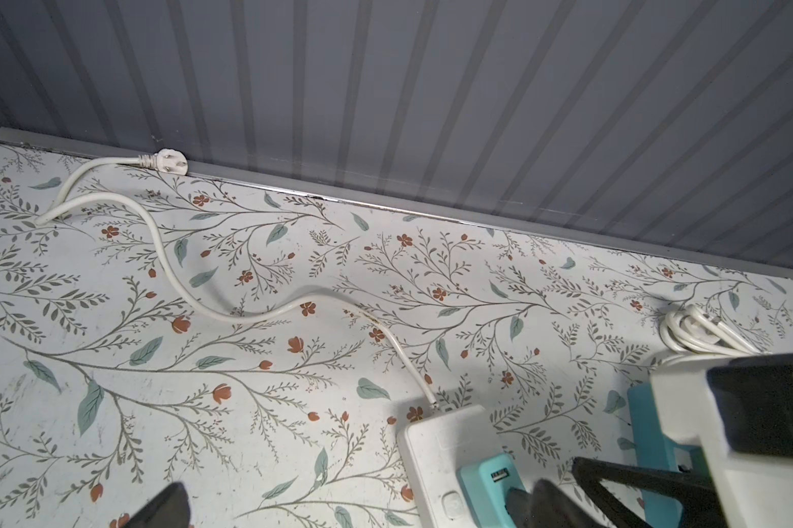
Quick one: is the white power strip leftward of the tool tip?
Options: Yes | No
No

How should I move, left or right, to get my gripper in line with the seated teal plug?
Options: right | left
right

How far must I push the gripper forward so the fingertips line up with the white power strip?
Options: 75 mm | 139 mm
139 mm

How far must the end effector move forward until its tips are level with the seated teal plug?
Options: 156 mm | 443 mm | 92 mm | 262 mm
92 mm

